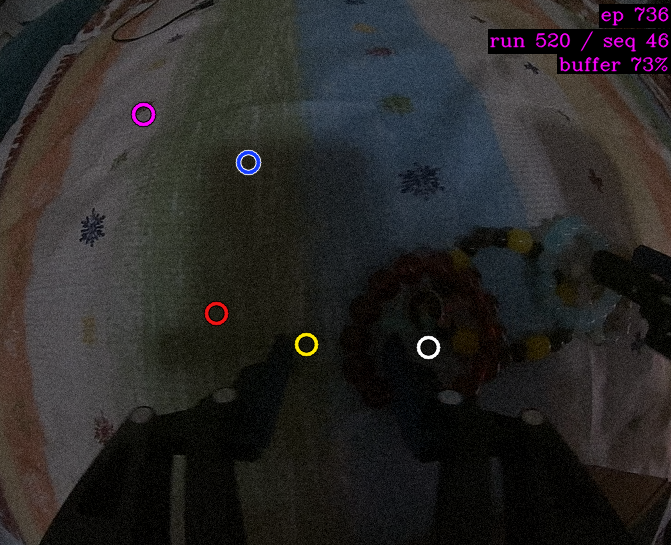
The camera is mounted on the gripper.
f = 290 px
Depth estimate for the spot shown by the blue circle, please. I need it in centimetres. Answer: Approx. 13.8 cm
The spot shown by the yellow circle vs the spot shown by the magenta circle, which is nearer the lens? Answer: The spot shown by the yellow circle
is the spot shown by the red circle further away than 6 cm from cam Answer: Yes
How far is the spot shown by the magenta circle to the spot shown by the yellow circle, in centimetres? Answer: Approx. 20.8 cm
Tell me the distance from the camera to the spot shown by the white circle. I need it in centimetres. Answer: Approx. 11.6 cm
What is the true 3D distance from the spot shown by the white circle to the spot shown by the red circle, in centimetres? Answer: Approx. 9.3 cm
